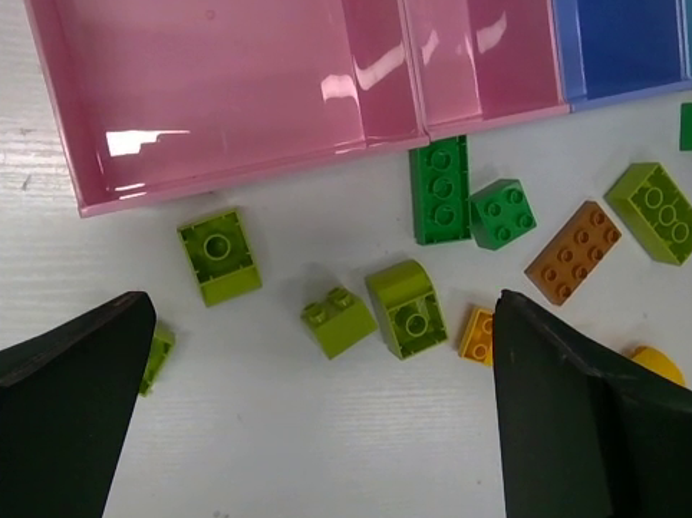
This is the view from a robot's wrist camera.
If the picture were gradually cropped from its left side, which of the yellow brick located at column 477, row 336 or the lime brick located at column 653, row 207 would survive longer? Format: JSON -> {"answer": "the lime brick"}
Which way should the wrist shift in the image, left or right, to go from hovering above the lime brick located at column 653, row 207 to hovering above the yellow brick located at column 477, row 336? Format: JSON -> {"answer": "left"}
